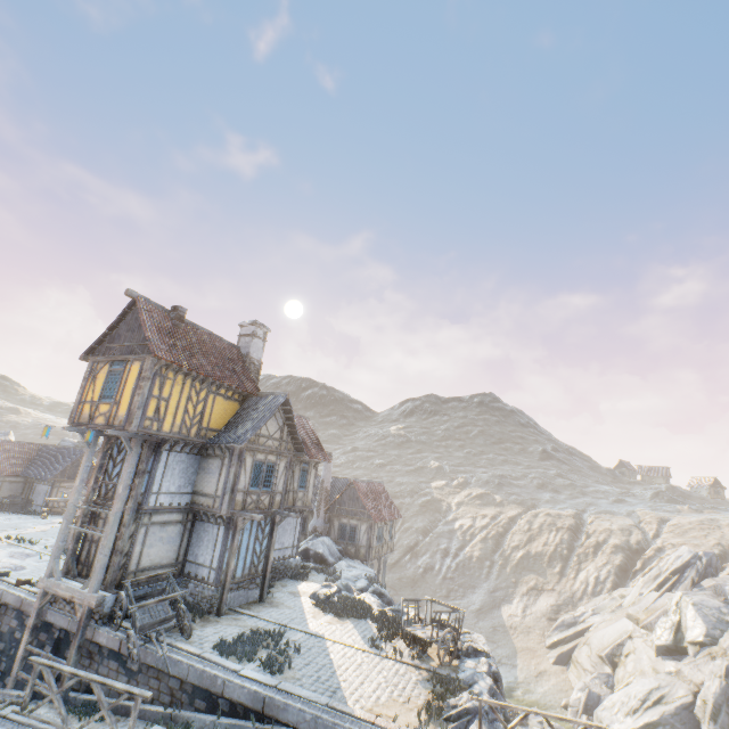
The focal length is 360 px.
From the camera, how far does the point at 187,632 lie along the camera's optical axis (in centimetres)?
1302

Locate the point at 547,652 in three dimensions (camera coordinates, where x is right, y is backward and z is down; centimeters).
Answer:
(1757, -3503, 2764)

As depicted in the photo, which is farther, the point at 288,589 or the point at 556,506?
the point at 556,506

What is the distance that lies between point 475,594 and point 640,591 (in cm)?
1772

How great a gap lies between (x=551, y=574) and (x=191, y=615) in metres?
47.2

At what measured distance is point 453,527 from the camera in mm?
59844

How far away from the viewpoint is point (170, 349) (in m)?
15.9

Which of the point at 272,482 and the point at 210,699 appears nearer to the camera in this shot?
the point at 210,699

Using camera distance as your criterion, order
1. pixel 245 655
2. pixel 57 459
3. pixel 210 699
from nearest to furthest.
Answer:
pixel 210 699 < pixel 245 655 < pixel 57 459

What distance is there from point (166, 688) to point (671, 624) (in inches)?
1354

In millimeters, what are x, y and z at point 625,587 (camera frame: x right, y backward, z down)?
(30032, -41875, 25583)

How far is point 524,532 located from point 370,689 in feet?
176

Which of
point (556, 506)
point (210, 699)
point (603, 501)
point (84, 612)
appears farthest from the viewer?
point (603, 501)

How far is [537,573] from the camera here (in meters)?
47.2

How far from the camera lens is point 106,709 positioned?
8.05 m

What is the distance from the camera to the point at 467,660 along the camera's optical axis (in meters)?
13.7

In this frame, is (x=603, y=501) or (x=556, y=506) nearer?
(x=556, y=506)

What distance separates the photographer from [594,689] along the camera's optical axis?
27.7 meters

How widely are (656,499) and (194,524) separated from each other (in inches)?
3485

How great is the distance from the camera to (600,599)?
40156mm

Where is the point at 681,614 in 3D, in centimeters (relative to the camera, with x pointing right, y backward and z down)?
(2370, -2723, 1868)

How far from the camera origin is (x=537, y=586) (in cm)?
4516

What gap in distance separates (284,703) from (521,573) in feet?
157
